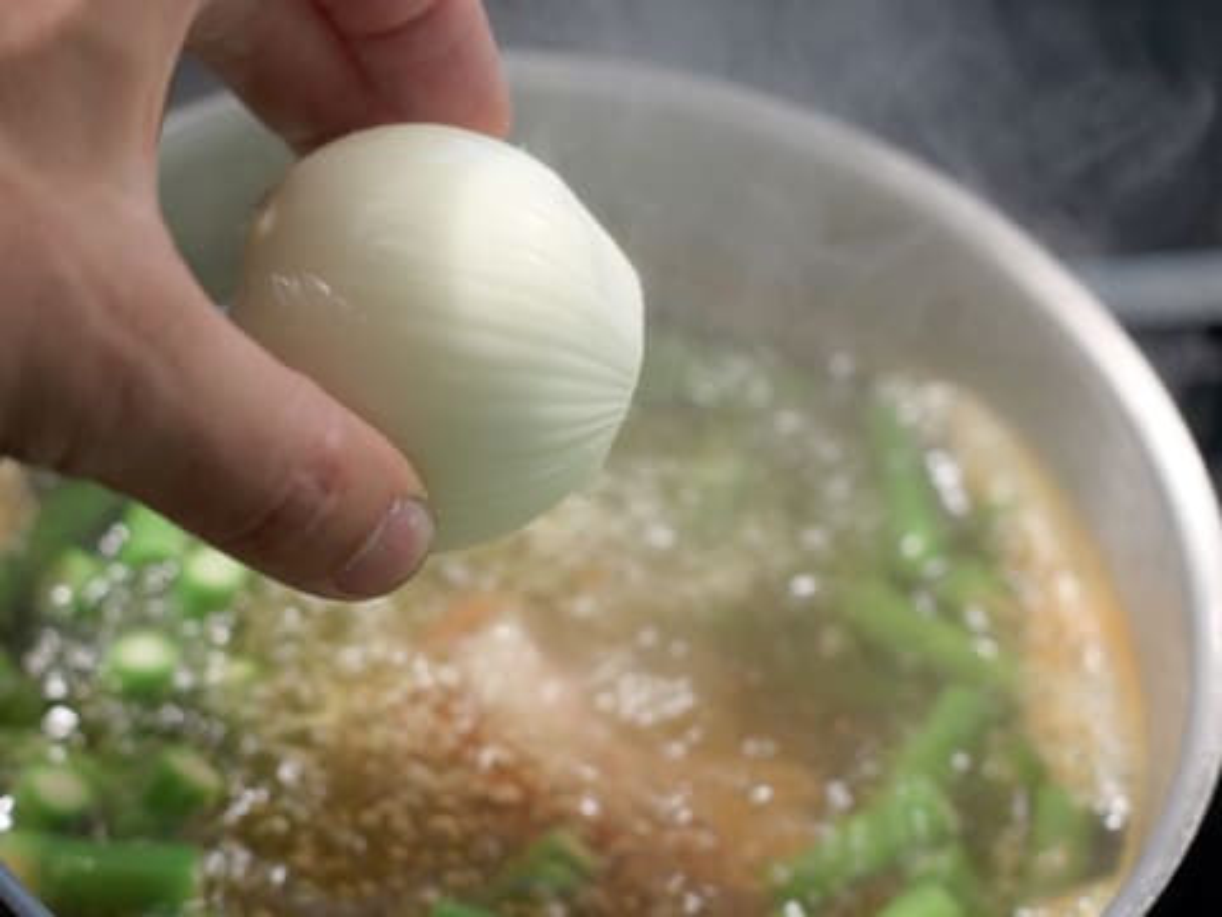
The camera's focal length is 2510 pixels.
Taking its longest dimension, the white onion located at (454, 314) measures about 6.2 cm.
